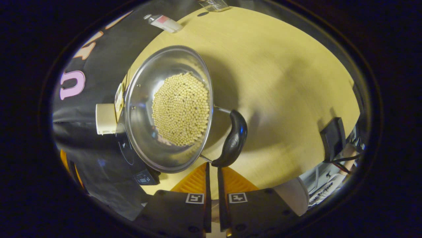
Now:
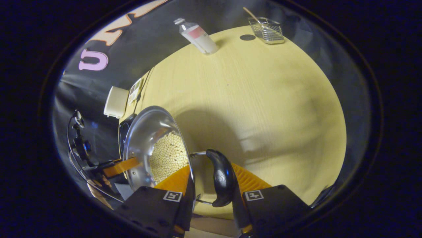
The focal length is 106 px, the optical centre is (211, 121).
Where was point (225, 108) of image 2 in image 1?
[211, 47]
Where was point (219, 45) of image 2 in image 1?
[183, 24]
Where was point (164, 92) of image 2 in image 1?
hidden
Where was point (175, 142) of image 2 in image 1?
[175, 83]
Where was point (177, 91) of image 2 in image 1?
hidden
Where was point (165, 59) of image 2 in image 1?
[138, 57]
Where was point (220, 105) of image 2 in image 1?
[206, 48]
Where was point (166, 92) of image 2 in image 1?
hidden
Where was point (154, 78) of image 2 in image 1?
[134, 74]
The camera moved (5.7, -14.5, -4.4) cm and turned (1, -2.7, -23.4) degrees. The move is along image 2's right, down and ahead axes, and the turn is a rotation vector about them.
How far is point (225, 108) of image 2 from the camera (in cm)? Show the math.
Match in image 1: (211, 47)
Lens distortion: too large to triangulate
Depth ≈ 24.1 cm
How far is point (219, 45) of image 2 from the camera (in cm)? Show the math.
Match in image 1: (183, 24)
Lens distortion: too large to triangulate
Depth ≈ 29.9 cm
